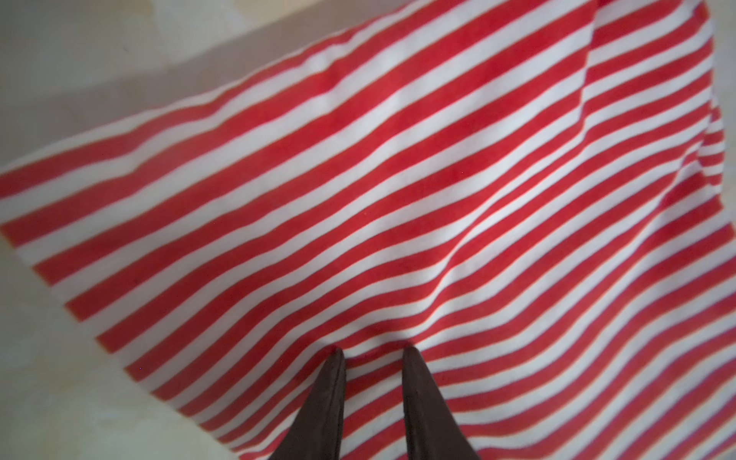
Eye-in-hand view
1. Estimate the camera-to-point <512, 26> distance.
~69 mm
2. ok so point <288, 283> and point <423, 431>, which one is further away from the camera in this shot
point <288, 283>
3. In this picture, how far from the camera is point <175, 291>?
~75 mm
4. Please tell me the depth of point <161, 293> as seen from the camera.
~73 mm
